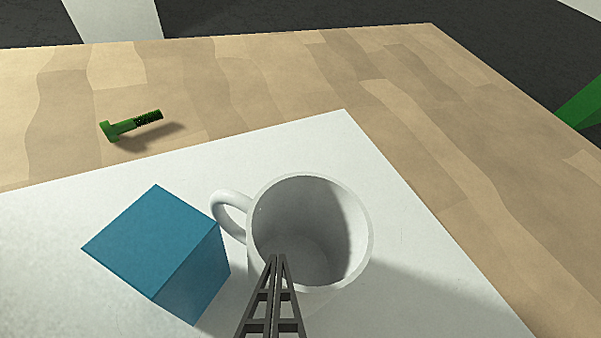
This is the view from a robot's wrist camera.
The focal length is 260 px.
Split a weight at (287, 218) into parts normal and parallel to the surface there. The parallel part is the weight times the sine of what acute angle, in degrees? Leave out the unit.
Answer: 90
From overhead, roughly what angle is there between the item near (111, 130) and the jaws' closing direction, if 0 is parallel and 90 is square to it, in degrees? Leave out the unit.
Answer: 40
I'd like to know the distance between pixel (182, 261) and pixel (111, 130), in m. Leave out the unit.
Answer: 0.205
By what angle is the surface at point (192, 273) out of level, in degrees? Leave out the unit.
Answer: 90
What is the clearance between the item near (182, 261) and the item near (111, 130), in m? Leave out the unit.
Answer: 0.139
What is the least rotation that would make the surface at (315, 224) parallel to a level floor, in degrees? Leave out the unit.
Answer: 90
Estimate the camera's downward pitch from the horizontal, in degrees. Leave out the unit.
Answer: 52
